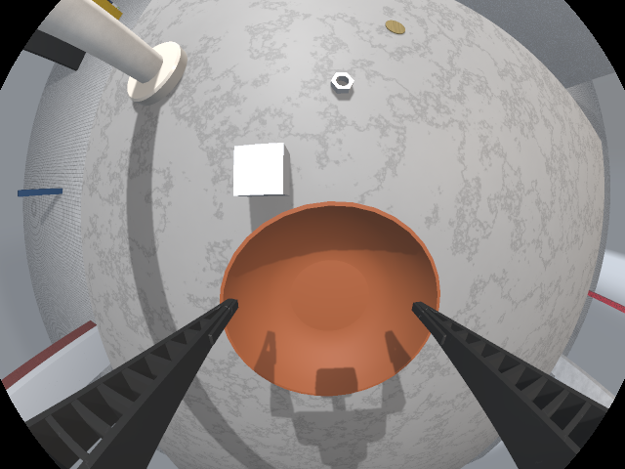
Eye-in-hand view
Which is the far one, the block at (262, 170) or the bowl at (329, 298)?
The bowl
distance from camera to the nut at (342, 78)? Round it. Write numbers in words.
Seventeen centimetres
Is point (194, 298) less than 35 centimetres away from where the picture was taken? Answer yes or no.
Yes
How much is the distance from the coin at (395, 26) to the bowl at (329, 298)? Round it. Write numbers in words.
Thirty-two centimetres
